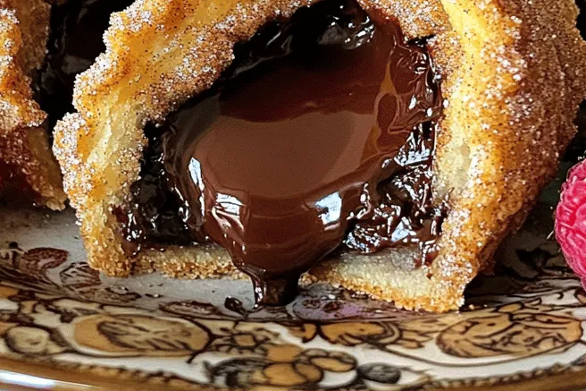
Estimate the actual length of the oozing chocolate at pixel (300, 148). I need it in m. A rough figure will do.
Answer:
0.05
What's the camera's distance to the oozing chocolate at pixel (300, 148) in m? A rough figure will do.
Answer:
0.28
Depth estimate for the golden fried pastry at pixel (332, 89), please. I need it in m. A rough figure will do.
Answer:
0.28
